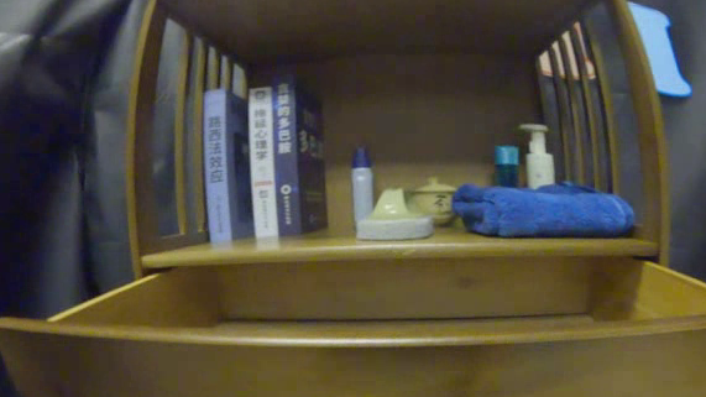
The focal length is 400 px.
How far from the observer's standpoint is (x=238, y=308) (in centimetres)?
51.2

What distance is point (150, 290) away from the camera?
35.9 cm

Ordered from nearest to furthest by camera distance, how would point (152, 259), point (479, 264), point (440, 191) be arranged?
point (152, 259) < point (479, 264) < point (440, 191)

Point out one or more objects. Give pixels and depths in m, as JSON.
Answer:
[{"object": "drawer", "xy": [401, 382], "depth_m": 0.140}, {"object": "countertop", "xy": [401, 249], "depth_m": 0.356}]

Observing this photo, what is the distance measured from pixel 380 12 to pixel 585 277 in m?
0.52

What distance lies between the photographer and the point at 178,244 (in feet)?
1.56

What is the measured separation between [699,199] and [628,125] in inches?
11.88

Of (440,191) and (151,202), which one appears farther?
(440,191)

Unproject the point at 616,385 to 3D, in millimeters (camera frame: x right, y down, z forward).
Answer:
(114, 84, 128)

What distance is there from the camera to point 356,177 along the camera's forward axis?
62.9 cm

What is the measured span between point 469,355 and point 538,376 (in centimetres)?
3.2

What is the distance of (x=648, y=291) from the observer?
30.6 centimetres

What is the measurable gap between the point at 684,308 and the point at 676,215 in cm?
65.1

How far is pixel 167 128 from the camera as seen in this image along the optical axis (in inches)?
29.71

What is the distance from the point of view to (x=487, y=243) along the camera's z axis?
358 millimetres

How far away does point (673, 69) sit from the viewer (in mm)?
702

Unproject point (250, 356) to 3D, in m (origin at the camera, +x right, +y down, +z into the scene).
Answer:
(-0.043, 0.072, 0.150)

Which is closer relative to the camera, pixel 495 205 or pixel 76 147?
pixel 495 205
